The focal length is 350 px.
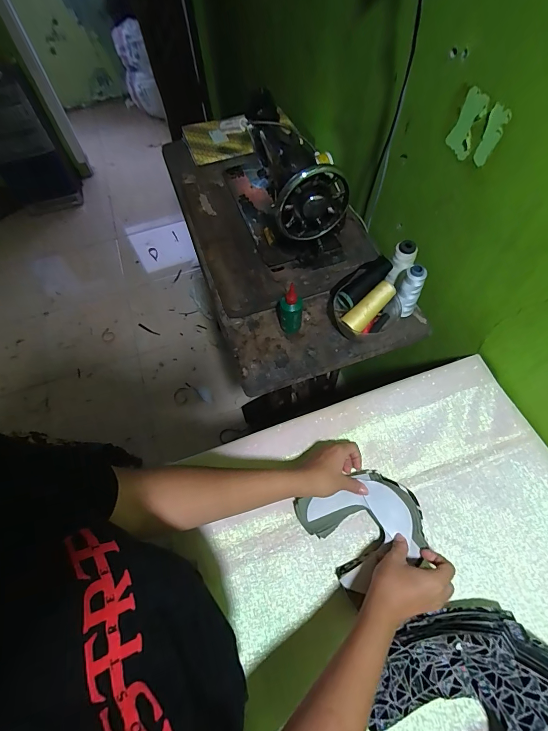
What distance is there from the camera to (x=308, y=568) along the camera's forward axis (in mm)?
495

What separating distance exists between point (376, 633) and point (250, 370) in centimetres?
42.6

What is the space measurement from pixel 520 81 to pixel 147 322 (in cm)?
151.4

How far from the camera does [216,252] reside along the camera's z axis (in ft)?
2.530

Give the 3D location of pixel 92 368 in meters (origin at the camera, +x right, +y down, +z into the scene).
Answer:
(-0.777, 0.012, 1.494)

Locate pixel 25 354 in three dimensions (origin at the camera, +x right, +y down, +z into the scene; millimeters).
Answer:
(-1092, -48, 1529)

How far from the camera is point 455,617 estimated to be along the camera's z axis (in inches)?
16.95

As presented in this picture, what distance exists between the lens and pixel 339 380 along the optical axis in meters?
1.206

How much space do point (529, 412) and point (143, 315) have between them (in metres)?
1.508

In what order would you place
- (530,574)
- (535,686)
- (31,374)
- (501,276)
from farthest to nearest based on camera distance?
1. (31,374)
2. (501,276)
3. (530,574)
4. (535,686)

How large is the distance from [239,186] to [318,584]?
87.8 centimetres

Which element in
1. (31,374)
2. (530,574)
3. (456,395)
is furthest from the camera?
(31,374)

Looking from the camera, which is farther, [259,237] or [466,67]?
[259,237]

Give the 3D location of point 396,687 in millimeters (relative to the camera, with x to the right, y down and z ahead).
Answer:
(146, 385, 417)

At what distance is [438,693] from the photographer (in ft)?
1.310

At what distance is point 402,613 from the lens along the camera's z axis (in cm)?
38.0

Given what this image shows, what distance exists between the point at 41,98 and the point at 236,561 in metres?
2.328

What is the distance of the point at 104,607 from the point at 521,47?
68.6 centimetres

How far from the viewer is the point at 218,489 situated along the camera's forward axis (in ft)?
1.309

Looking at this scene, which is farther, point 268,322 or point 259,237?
point 259,237

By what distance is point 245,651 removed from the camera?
445 mm

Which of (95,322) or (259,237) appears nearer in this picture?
(259,237)

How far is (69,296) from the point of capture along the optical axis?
1.728m
